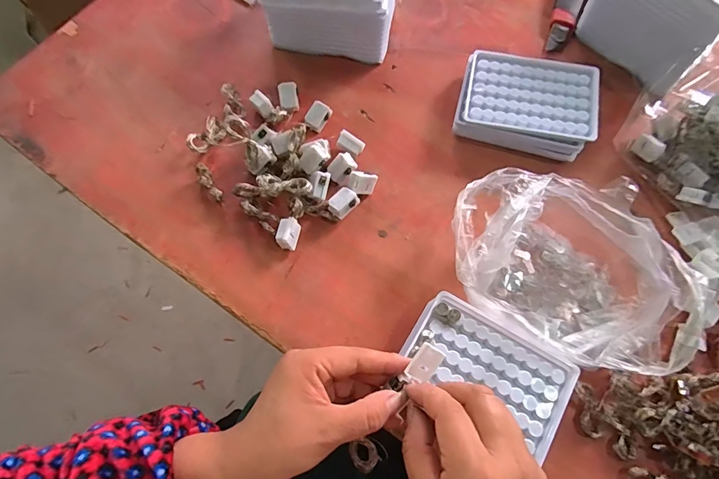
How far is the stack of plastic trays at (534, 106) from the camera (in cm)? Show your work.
Opposite edges: (459, 94), (599, 119)
Real span ~ 14.9 cm
Span in the image = sqrt((599 - 459)**2 + (119 - 94)**2) = 142 px
Focal length ~ 420 px
Distance = focal length * real span / span in the image = 420 * 14.9 / 142 = 44.1 cm
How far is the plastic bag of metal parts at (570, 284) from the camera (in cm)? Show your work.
Opposite edges: (458, 277), (706, 278)
Real span ~ 21.8 cm
Span in the image = sqrt((706 - 458)**2 + (278 - 277)**2) = 248 px
Distance = focal length * real span / span in the image = 420 * 21.8 / 248 = 36.9 cm
